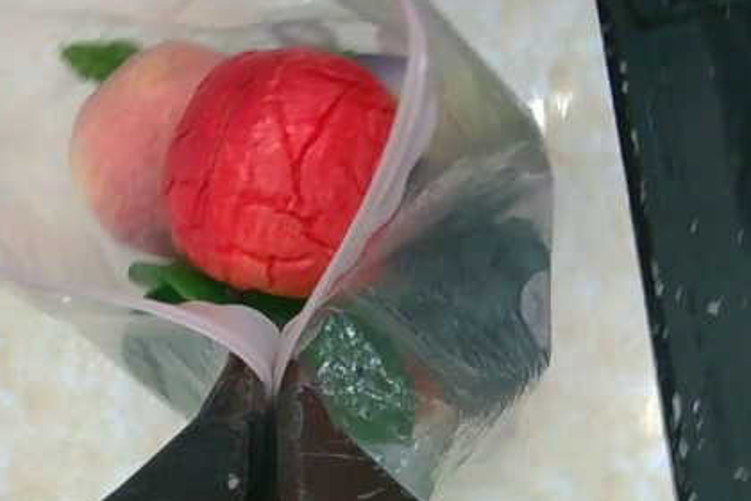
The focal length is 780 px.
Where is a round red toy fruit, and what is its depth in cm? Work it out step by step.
Location: (281, 136)
Endpoints: (220, 279), (318, 51)
Span in the image = √((318 - 220)² + (279 - 51)²) = 248 px
Physical span ≈ 6.2 cm
Distance = focal length × physical span / span in the image = 780 × 6.2 / 248 = 19.5 cm
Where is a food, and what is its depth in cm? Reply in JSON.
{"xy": [122, 106], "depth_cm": 23.5}
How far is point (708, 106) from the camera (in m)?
0.37
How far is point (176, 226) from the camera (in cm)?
20.0
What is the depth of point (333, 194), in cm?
18.2
